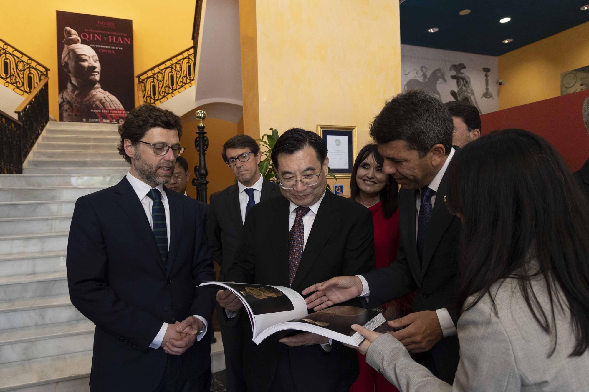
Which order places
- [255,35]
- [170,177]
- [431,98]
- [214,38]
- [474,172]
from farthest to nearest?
[214,38] > [255,35] > [170,177] > [431,98] > [474,172]

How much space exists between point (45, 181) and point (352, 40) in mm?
4919

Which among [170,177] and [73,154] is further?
[73,154]

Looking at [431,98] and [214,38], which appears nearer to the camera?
[431,98]

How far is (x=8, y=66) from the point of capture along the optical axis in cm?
1002

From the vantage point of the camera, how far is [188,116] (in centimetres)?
951

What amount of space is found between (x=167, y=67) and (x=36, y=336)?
28.1 feet

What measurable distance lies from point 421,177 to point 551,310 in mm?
856

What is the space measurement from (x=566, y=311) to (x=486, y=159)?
376 mm

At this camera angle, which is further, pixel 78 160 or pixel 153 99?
pixel 153 99

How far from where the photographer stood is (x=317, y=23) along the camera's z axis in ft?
15.9

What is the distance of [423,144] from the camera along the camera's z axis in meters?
1.59

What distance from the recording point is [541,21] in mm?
7816

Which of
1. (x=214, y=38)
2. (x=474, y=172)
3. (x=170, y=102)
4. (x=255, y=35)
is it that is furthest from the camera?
(x=170, y=102)

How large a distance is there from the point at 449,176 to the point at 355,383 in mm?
1739

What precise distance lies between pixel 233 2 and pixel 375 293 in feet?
22.0

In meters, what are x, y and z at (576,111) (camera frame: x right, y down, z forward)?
(2.21, -0.67, 3.18)

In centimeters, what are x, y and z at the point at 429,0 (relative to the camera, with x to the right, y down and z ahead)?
(219, -318, 657)

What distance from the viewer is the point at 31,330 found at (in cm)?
366

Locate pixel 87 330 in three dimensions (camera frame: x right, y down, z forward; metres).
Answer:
(-1.87, 1.22, 3.65)

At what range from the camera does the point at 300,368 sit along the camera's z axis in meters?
1.56

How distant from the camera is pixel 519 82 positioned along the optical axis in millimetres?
9258

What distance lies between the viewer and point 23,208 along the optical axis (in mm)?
5160
